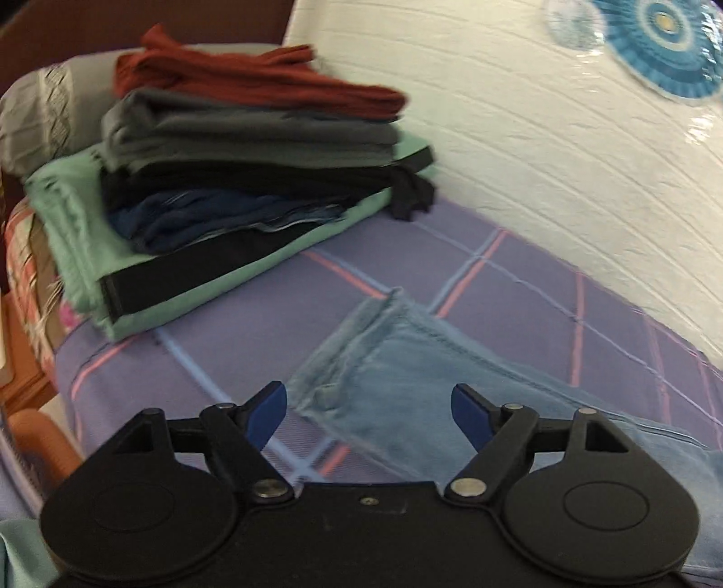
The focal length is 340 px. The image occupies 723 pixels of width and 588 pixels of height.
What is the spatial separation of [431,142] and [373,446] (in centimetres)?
56.4

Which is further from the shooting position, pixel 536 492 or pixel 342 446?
pixel 342 446

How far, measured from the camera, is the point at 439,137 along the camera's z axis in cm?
56.3

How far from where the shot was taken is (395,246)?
0.371m

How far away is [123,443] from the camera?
0.212 ft

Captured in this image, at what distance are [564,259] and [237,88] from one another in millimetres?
586

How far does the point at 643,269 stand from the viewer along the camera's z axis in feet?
1.543

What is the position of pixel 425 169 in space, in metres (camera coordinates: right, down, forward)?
(0.086, -0.216, 0.496)

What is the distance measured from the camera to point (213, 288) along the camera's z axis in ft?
0.731

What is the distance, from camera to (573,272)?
471 millimetres

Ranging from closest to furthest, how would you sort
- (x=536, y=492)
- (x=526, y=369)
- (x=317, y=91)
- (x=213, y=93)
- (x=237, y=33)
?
(x=536, y=492) → (x=213, y=93) → (x=317, y=91) → (x=526, y=369) → (x=237, y=33)

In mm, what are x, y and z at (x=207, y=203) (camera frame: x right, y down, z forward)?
(-116, -72, 209)

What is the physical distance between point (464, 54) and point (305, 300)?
53.0 cm

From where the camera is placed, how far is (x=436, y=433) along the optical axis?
0.670 feet

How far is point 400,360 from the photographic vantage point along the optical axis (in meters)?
0.247

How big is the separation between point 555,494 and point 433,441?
0.507ft

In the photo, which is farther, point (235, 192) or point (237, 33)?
point (237, 33)

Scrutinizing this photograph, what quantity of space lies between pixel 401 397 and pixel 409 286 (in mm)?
129

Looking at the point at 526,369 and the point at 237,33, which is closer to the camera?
the point at 526,369

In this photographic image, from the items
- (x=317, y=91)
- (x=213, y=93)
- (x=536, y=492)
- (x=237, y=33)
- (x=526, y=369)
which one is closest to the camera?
(x=536, y=492)

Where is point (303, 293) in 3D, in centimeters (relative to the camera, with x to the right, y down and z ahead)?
(-5.6, -1.0, 27.6)

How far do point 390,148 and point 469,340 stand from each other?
20.8cm

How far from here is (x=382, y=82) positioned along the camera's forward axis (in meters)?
0.554
